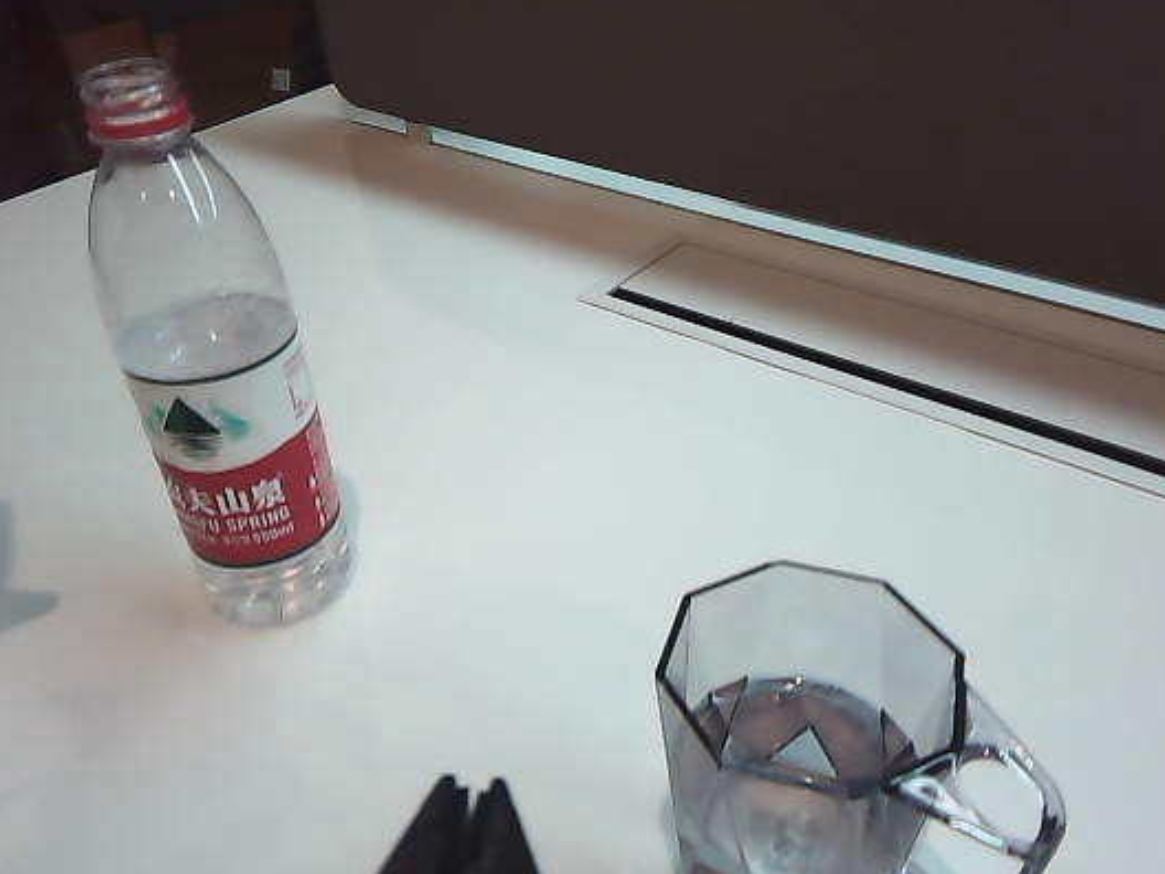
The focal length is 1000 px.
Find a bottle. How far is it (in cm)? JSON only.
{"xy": [193, 292], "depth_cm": 34.3}
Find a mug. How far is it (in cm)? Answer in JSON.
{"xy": [826, 722], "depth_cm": 32.2}
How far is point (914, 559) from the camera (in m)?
0.451
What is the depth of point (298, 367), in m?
0.383
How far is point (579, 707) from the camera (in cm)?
39.0
